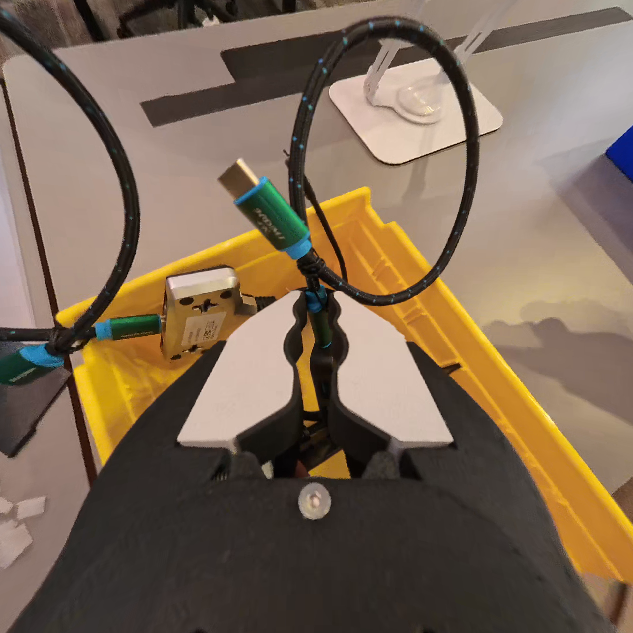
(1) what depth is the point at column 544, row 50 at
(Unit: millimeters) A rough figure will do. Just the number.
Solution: 473
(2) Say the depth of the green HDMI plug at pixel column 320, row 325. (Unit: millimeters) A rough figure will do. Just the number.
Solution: 141
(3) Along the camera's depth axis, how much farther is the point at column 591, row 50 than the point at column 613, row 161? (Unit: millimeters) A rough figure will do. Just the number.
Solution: 99
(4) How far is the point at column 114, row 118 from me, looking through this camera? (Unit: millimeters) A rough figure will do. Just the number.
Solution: 332
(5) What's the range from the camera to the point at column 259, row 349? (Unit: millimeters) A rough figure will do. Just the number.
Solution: 90
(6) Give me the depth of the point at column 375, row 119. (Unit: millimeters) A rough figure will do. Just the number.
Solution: 369
